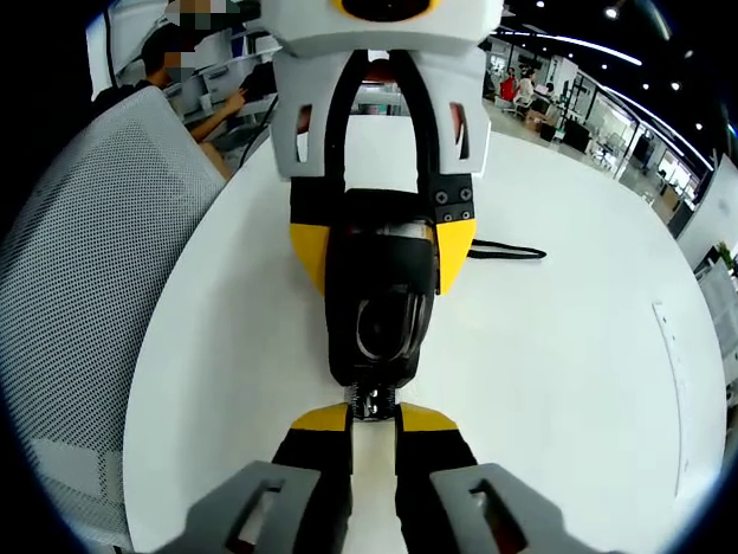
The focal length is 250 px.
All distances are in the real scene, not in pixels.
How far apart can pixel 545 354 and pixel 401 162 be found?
266 mm

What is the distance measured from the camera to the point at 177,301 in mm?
165

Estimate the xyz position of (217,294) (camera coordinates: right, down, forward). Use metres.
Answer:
(-0.119, 0.012, 0.170)

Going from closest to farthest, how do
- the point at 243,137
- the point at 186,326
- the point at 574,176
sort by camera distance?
1. the point at 186,326
2. the point at 574,176
3. the point at 243,137

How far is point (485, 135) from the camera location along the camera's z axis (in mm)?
93

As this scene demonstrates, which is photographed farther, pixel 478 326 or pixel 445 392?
pixel 478 326

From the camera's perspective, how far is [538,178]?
0.310m

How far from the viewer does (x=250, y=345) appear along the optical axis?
146 millimetres

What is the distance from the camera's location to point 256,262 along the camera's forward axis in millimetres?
189

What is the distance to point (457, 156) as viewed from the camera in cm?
9.9

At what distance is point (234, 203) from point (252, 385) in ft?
0.663

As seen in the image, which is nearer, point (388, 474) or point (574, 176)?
point (388, 474)

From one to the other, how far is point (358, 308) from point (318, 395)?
71 millimetres

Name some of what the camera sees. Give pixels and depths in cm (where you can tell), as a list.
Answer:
- thin black cord (505,249)
- blade (370,404): 11.7 cm

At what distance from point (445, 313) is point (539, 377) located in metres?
0.084

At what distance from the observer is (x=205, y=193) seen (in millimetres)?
250

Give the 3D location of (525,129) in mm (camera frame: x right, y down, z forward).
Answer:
(2400, -2334, 2834)

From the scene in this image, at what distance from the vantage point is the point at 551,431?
0.352ft
